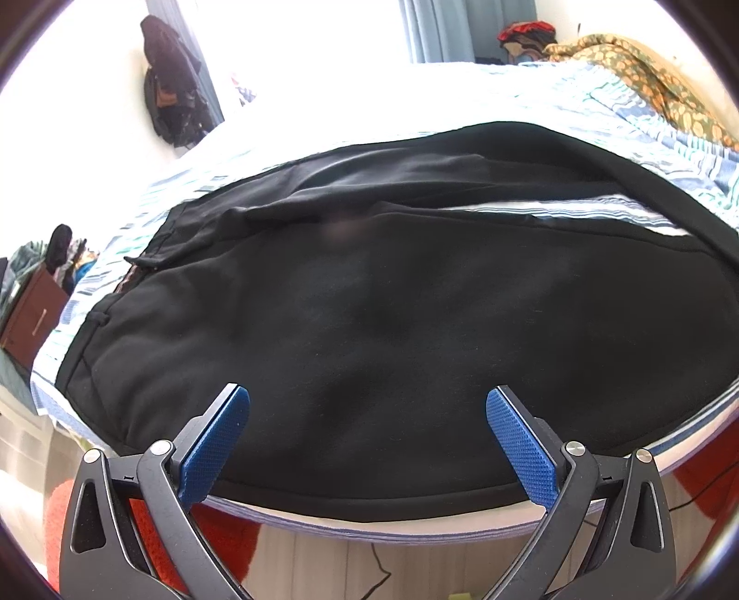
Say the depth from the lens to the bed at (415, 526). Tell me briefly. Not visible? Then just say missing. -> Estimated at 9.0cm.
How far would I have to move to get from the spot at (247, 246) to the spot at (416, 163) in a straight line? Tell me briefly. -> 18.9cm or so.
